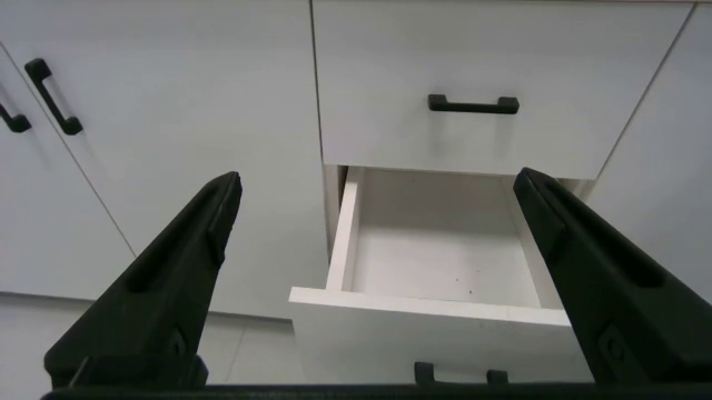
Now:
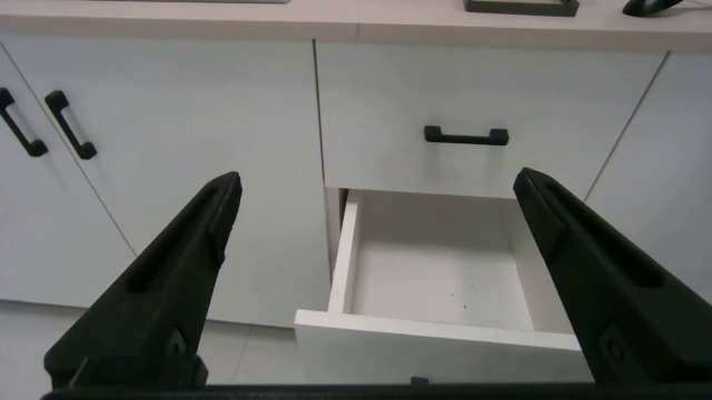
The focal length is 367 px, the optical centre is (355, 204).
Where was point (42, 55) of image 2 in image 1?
[19, 17]
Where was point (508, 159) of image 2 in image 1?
[518, 130]
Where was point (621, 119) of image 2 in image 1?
[640, 84]
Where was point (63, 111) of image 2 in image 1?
[45, 81]
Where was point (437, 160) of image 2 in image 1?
[443, 131]
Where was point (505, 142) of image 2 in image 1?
[515, 111]
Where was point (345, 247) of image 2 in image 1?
[344, 228]
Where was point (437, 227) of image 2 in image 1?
[441, 211]
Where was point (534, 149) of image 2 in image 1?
[545, 119]
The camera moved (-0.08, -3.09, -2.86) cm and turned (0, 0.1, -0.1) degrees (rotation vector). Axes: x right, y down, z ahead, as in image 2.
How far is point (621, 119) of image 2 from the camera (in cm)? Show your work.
Match in image 1: (640, 84)
Lens distortion: small
Corrected for the turn = (640, 84) rotated by (0, -0.1, 0.1) degrees = (639, 85)
Disparity in y = 85 - 119 = -34 px
Pixels from centre = 85 - 204 = -119 px
Depth = (focal length * move down - pixels from centre * move ahead) / disparity = (367 * (-3.09) - (-119) * (-2.86)) / (-34) = (-1134.03 - 340.34) / (-34) = -1474.37 / (-34) = 43.4 cm
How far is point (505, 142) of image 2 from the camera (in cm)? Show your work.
Match in image 1: (515, 111)
Lens distortion: small
Corrected for the turn = (515, 111) rotated by (0, -0.1, 0.1) degrees = (514, 111)
Disparity in y = 111 - 142 = -31 px
Pixels from centre = 111 - 204 = -93 px
Depth = (focal length * move down - pixels from centre * move ahead) / disparity = (367 * (-3.09) - (-93) * (-2.86)) / (-31) = (-1134.03 - 265.98) / (-31) = -1400.01 / (-31) = 45.2 cm
